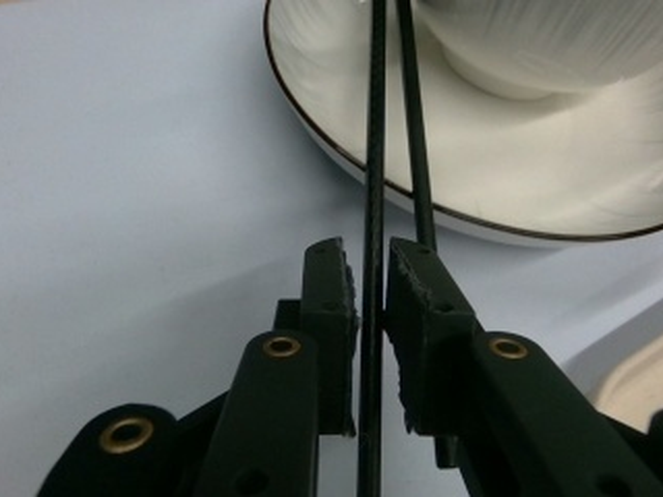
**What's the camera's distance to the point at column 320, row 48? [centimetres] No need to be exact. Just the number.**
19

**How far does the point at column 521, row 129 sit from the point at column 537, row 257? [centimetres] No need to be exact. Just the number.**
6

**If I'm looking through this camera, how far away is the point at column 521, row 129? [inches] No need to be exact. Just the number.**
7

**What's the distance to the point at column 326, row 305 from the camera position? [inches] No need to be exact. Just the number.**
3

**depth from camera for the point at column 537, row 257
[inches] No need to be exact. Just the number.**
6

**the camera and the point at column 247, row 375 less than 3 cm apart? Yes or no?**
No

